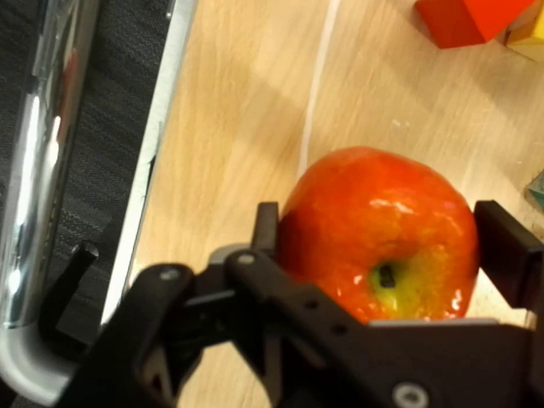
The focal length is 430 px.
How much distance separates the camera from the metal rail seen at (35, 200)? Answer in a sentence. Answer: In camera coordinates, the metal rail seen at (35, 200) has a depth of 21.2 centimetres.
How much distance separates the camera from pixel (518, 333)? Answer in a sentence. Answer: In camera coordinates, pixel (518, 333) has a depth of 8.5 centimetres.
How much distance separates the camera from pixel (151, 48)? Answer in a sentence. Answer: In camera coordinates, pixel (151, 48) has a depth of 90.9 centimetres.
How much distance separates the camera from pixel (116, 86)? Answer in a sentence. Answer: In camera coordinates, pixel (116, 86) has a depth of 91.7 centimetres.
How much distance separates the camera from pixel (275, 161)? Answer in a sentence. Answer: In camera coordinates, pixel (275, 161) has a depth of 20.4 centimetres.
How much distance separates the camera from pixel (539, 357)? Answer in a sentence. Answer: In camera coordinates, pixel (539, 357) has a depth of 7.1 centimetres.
